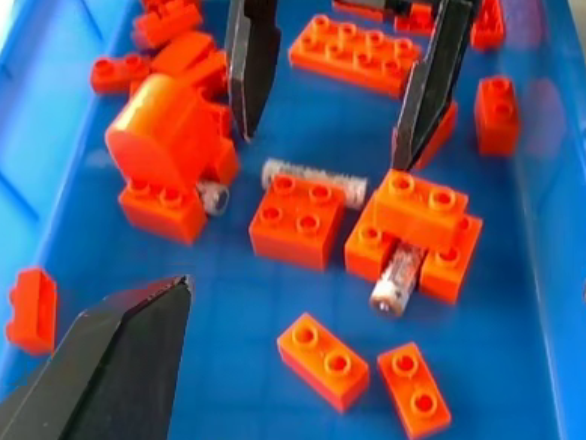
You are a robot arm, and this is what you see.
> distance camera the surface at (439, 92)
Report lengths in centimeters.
21.9 centimeters, roughly.
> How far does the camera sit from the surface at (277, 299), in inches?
Close to 9.0 inches.
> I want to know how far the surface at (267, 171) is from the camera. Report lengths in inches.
Close to 9.9 inches.
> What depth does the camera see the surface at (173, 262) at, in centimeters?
Roughly 24.2 centimeters from the viewpoint.
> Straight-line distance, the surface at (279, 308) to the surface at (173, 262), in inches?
About 1.9 inches, straight-line.
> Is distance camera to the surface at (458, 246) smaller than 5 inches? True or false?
false
